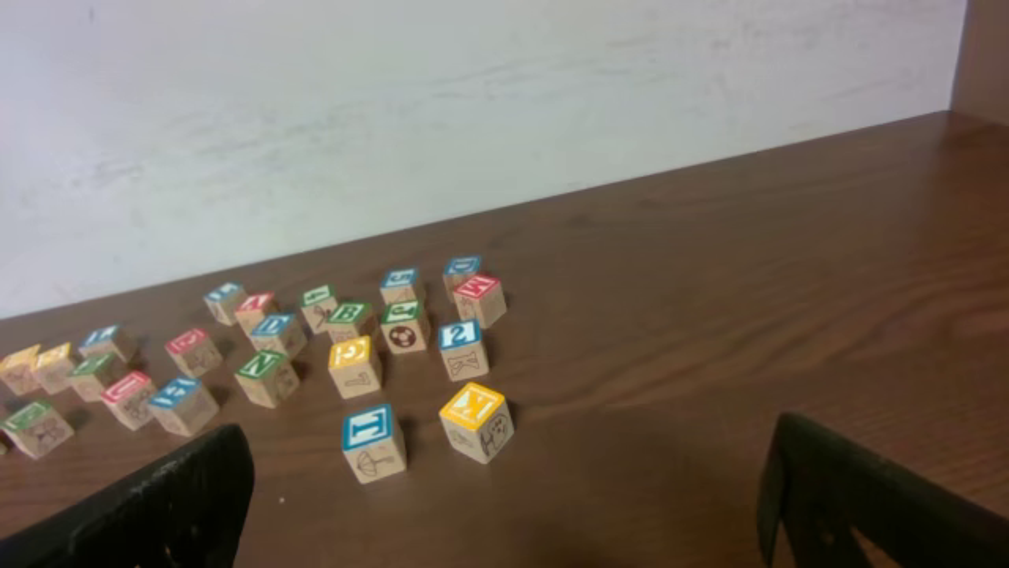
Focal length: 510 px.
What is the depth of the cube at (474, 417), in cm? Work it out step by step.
Physical size: about 4.0 cm
Edge pixels: (454, 397), (501, 445)
Apparent size = sqrt((501 - 454)^2 + (445 - 397)^2) = 67 px
Depth = focal length * physical size / apparent size = 510 * 4.0 / 67 = 30.4 cm
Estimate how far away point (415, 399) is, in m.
0.362
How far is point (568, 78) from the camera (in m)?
0.557
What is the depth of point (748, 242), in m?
0.445
